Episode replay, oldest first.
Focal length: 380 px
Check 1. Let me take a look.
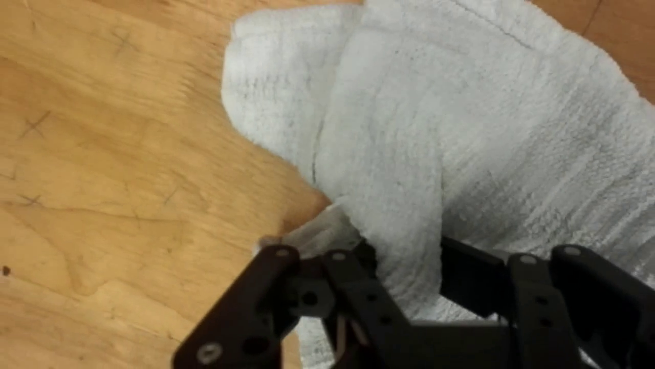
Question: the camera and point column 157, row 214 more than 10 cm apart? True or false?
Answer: True.

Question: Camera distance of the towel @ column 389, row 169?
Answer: 15.1 cm.

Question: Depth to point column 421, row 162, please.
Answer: 15.1 cm.

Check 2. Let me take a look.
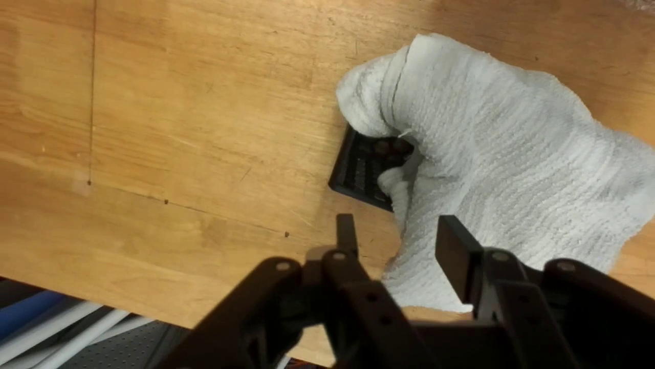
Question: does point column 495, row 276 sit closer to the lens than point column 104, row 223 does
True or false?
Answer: True.

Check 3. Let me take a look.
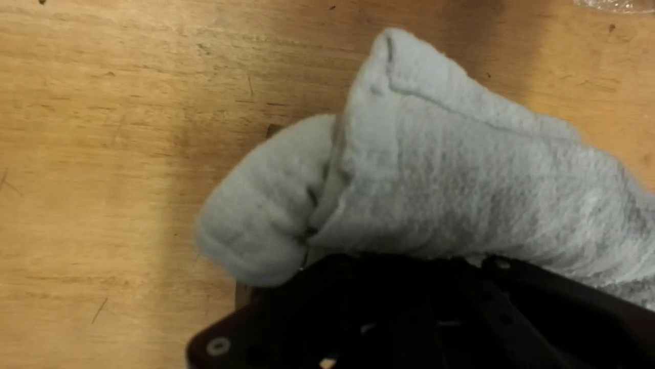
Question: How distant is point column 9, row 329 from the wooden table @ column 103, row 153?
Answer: 11.8 cm.

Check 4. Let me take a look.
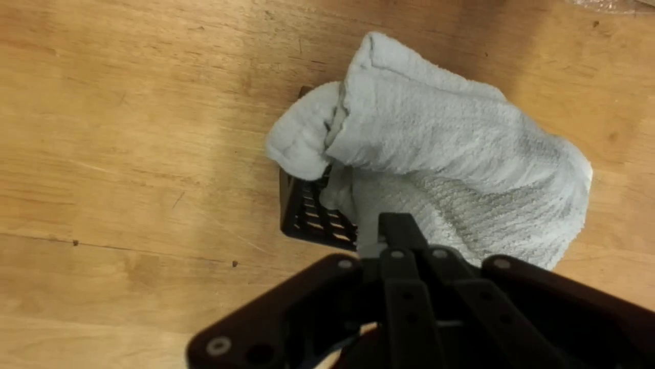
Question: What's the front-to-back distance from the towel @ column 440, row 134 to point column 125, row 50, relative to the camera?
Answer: 10.4 cm.

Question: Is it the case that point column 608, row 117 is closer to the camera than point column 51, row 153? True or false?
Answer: False.

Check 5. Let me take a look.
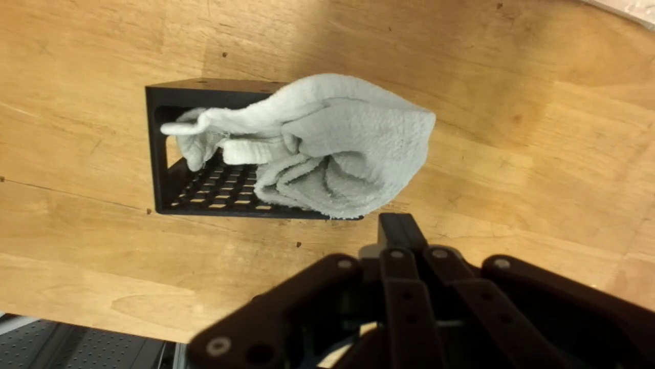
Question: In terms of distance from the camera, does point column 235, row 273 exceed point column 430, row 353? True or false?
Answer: True.

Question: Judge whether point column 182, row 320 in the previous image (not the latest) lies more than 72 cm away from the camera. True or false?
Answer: False.

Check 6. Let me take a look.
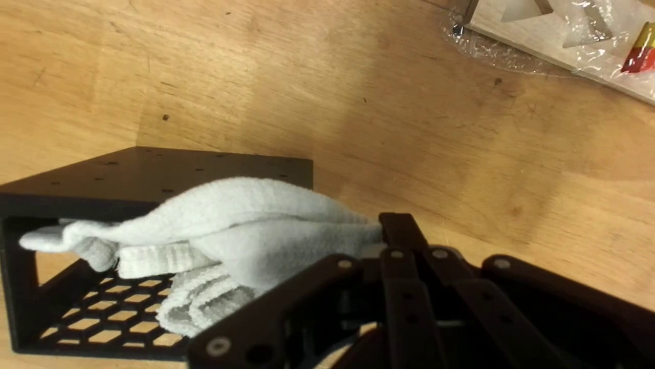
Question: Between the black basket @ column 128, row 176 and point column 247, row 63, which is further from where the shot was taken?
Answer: Point column 247, row 63.

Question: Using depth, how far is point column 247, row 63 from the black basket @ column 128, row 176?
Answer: 12.2 cm.

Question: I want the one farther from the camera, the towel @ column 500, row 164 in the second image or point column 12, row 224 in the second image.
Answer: Point column 12, row 224 in the second image.

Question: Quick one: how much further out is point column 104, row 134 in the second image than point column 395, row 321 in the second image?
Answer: 30.3 cm.

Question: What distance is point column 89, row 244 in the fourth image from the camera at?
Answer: 32.1 cm.

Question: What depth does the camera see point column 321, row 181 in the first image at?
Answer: 16.2 cm.

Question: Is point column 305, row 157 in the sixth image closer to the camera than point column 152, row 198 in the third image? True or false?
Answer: False.

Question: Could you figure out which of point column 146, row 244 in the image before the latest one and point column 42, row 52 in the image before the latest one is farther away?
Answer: Point column 146, row 244 in the image before the latest one.

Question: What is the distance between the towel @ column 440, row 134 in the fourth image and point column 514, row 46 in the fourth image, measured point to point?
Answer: 20.1 cm.

